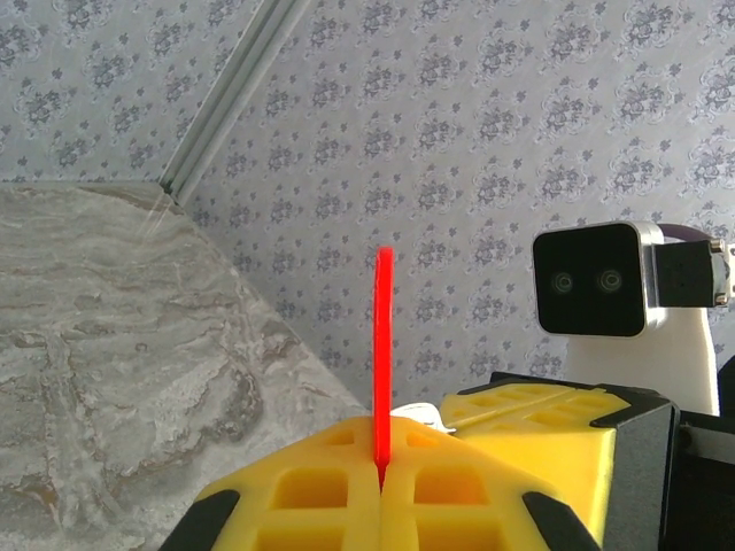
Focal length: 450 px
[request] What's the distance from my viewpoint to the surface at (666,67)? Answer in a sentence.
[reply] Relative to the camera, the surface at (666,67) sits at a depth of 530 mm.
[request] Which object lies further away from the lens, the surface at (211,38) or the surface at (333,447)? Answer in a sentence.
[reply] In this photo, of the surface at (211,38) and the surface at (333,447), the more distant one is the surface at (211,38).
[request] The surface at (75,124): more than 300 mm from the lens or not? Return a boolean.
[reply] true
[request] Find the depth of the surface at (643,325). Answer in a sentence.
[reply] Looking through the camera, the surface at (643,325) is about 155 mm away.
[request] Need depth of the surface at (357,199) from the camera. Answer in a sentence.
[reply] From the viewpoint of this photo, the surface at (357,199) is 707 mm away.
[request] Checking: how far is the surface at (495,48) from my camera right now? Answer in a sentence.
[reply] In this image, the depth of the surface at (495,48) is roughly 595 mm.
